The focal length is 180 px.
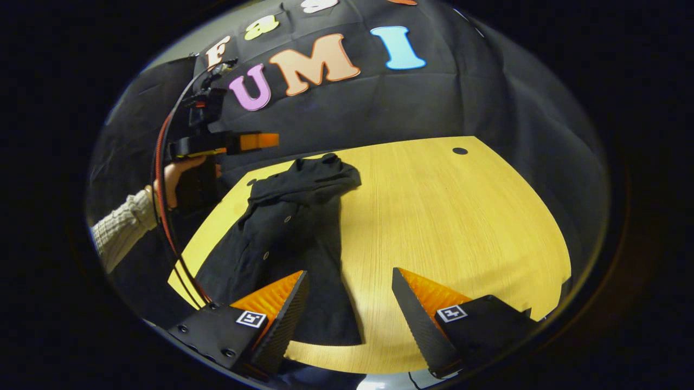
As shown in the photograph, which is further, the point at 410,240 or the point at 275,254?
the point at 275,254

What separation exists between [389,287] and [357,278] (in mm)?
53

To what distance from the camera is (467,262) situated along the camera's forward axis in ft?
0.724

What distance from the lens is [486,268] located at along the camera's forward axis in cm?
19.9

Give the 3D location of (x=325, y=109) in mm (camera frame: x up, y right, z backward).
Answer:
(536, -85, -697)

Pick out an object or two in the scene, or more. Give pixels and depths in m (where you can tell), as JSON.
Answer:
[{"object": "yellow table", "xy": [445, 216], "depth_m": 0.309}, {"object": "black buttoned garment", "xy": [293, 222], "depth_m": 0.390}, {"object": "knitted sleeve", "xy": [116, 233]}]

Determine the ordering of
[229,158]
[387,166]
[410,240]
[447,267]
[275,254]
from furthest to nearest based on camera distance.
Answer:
[229,158] → [387,166] → [275,254] → [410,240] → [447,267]

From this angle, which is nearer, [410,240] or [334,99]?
[410,240]

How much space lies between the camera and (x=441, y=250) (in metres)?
0.255

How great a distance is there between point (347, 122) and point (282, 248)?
0.684 meters

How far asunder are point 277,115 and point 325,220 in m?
0.764

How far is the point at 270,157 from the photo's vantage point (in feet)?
3.159

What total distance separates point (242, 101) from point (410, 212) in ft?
3.504

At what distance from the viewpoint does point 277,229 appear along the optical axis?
15.14 inches

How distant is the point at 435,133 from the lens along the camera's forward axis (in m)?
0.641

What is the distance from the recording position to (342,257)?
0.299 m

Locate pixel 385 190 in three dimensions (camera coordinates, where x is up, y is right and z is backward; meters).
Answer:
(0.058, 0.100, -0.414)

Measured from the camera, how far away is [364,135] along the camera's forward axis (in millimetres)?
752
